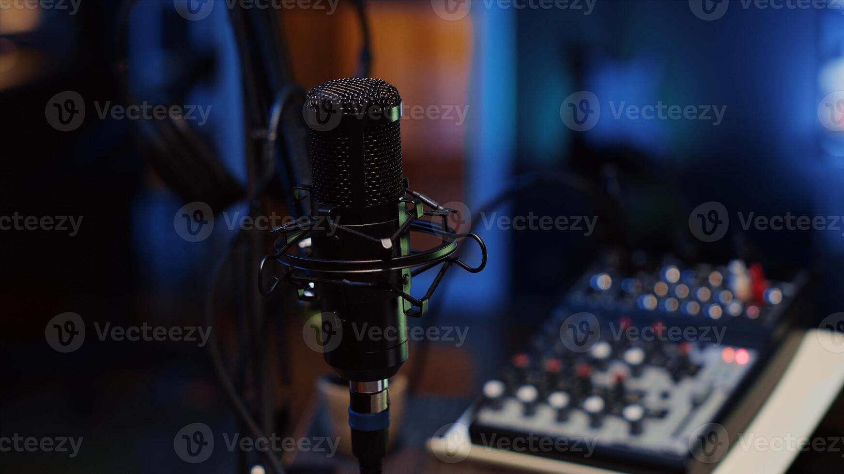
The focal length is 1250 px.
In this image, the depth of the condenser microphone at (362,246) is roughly 61.6 cm.
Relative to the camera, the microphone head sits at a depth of 60.8 cm.
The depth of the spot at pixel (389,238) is 60.9 cm.
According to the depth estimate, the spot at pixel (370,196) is 62.0 cm from the camera.
